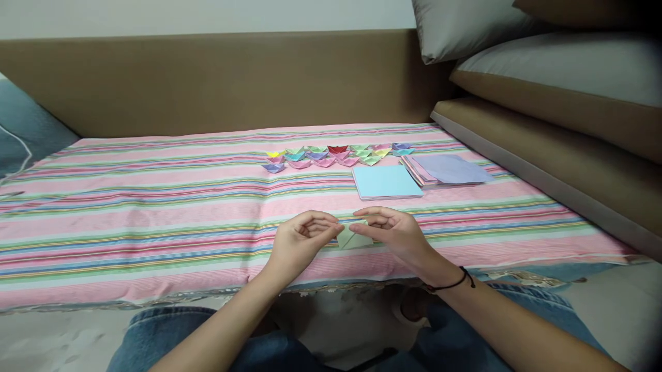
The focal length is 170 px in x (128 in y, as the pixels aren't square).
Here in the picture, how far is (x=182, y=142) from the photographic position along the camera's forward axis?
2.071ft

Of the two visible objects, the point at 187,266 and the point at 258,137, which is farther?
the point at 258,137

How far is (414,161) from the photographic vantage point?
0.439 metres

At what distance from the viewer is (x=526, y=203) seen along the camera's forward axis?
35.8 centimetres

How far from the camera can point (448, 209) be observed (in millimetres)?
345

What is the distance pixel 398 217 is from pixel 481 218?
244mm

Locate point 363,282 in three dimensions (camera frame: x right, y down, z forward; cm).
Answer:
(10.6, 34.1, 44.3)

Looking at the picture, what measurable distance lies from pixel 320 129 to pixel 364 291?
32.47 inches

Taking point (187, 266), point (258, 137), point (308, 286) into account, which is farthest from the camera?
point (258, 137)

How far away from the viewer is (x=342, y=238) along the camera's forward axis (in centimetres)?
23.3

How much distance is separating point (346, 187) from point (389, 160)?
0.620ft

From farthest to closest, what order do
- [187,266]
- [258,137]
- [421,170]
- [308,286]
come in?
[258,137], [308,286], [421,170], [187,266]

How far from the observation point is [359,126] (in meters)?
0.647

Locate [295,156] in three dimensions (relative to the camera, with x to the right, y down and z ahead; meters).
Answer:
(-0.091, -0.123, 0.511)

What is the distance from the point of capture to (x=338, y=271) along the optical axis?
0.936ft

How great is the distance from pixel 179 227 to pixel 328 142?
1.593 feet

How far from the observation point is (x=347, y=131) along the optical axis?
620 mm

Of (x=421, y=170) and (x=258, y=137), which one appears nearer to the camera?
(x=421, y=170)

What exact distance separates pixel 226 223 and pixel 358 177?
35.3 centimetres

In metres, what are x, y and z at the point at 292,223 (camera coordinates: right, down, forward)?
(-0.041, 0.061, 0.210)

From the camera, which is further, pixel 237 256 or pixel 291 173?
pixel 291 173

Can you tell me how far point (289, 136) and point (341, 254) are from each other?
555 mm

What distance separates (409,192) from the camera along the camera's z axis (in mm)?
486
